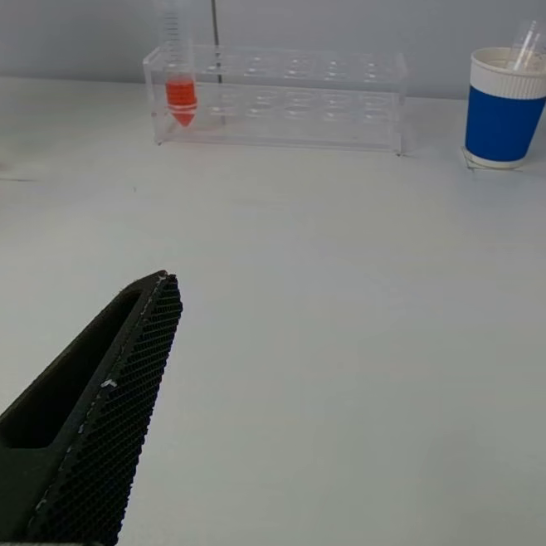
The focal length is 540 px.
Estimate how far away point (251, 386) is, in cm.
28.2
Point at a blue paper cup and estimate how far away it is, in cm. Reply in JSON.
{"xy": [508, 94], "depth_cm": 45.4}
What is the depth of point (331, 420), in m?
0.267
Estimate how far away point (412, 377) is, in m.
0.293
